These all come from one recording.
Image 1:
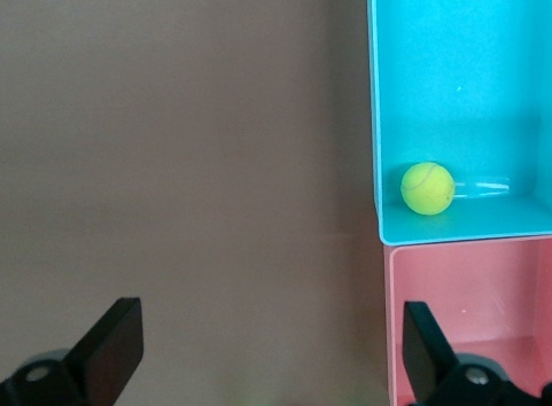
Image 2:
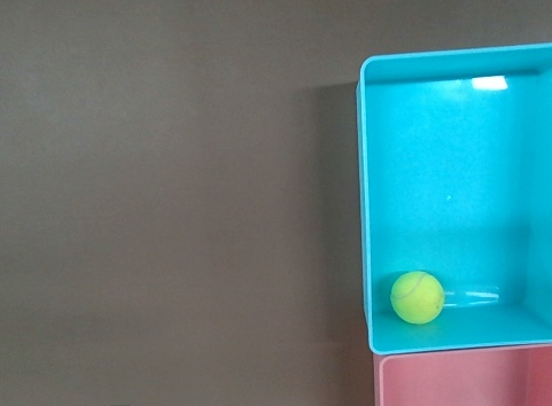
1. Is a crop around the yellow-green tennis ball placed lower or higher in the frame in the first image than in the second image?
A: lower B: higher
B: higher
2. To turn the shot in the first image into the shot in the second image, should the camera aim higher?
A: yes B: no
A: yes
